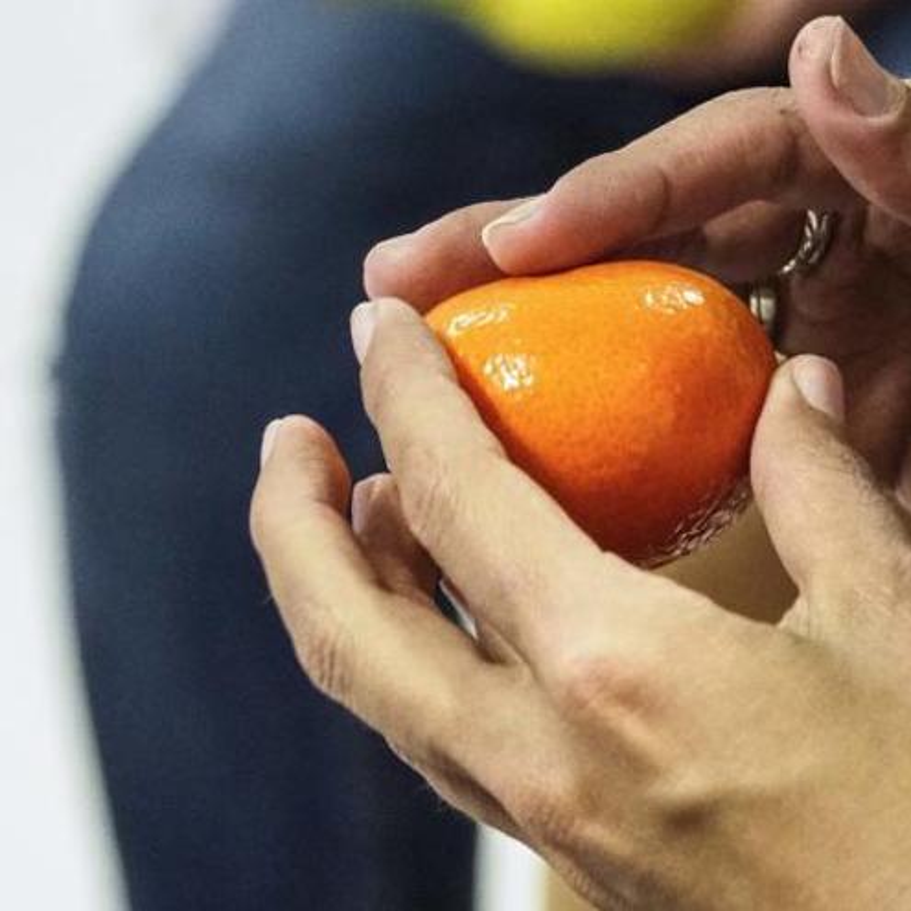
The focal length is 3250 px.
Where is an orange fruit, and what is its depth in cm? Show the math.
Position in the image: (619, 394)
Endpoints: (468, 291), (744, 486)
Size in pixels = √((744 - 468)² + (486 - 291)²) = 338 px
Actual size ≈ 6.0 cm
Depth = focal length × actual size / size in pixels = 3250 × 6.0 / 338 = 57.7 cm
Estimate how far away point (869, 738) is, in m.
0.51
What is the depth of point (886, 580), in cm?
52.4
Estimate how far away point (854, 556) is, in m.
0.53
